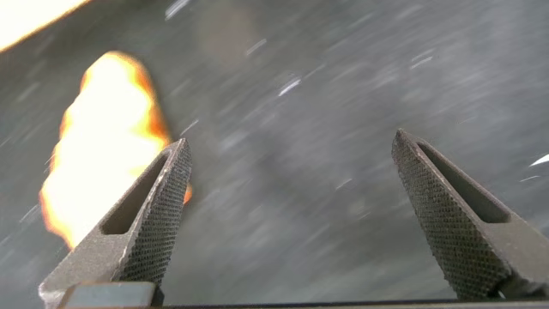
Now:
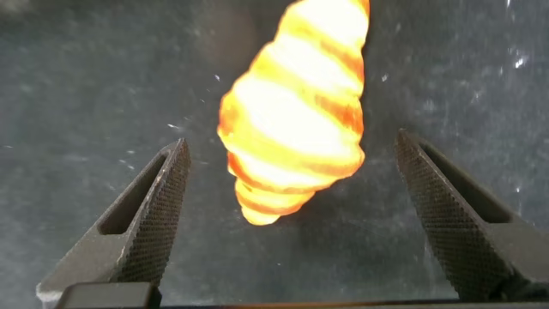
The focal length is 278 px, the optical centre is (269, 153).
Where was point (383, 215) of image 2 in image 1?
[243, 234]
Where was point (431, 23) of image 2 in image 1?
[208, 76]
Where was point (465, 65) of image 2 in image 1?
[250, 98]
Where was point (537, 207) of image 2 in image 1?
[366, 191]
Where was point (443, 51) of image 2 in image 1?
[228, 93]
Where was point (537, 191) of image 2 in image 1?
[360, 179]
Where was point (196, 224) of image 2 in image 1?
hidden
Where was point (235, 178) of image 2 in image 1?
hidden
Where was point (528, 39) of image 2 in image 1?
[288, 68]
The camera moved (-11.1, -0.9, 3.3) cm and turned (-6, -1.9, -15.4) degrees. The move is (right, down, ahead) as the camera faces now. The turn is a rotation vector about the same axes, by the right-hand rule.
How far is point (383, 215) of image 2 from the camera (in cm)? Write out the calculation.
Match in image 1: (243, 234)
Lens distortion: small
Corrected for the turn = (243, 234) rotated by (6, 1.9, 15.4) degrees = (236, 195)
Disparity in x = 236 - 383 = -147 px
Pixels from centre = 236 - 269 = -33 px
Depth = (focal length * move right - pixels from centre * move ahead) / disparity = (278 * (-11.1) - (-33) * 3.3) / (-147) = (-3085.8 - (-108.9)) / (-147) = -2976.9 / (-147) = 20.3 cm
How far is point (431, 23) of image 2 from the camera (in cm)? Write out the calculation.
Match in image 1: (208, 76)
Lens distortion: small
Corrected for the turn = (208, 76) rotated by (6, 1.9, 15.4) degrees = (243, 32)
Disparity in x = 243 - 431 = -188 px
Pixels from centre = 243 - 269 = -26 px
Depth = (focal length * move right - pixels from centre * move ahead) / disparity = (278 * (-11.1) - (-26) * 3.3) / (-188) = (-3085.8 - (-85.8)) / (-188) = -3000 / (-188) = 16.0 cm
